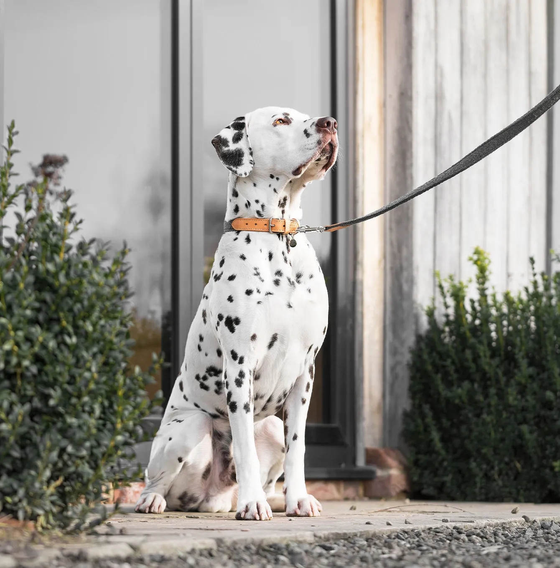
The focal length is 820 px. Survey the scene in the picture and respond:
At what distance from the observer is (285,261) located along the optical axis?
353 centimetres

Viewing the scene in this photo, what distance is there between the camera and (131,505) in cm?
447

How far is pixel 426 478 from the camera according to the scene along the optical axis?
5.32 m

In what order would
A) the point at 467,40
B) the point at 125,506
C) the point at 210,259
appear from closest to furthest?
the point at 125,506, the point at 210,259, the point at 467,40

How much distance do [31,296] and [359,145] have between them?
12.3ft

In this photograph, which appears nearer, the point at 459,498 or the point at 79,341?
the point at 79,341

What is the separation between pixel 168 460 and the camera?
360cm

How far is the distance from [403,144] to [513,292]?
1495 millimetres

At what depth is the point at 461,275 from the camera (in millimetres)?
5980

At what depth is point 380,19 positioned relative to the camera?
5926mm

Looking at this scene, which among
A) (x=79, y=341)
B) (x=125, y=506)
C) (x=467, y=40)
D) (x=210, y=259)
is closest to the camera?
(x=79, y=341)

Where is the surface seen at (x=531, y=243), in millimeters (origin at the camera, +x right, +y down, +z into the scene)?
(1980, -318, 6473)

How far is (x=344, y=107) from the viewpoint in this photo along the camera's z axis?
5.70m

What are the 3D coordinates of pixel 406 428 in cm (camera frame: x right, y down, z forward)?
(85, 97, 549)

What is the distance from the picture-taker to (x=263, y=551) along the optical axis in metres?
2.38

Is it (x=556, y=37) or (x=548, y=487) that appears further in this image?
(x=556, y=37)

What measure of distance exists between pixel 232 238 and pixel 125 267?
1.28m

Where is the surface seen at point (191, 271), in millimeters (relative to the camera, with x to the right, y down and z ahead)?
(-541, -78, 5004)

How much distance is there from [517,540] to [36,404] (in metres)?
1.73

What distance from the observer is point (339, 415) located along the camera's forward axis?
551 centimetres

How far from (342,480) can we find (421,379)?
2.77 ft

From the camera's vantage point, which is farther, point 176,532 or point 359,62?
point 359,62

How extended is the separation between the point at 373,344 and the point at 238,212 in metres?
2.34
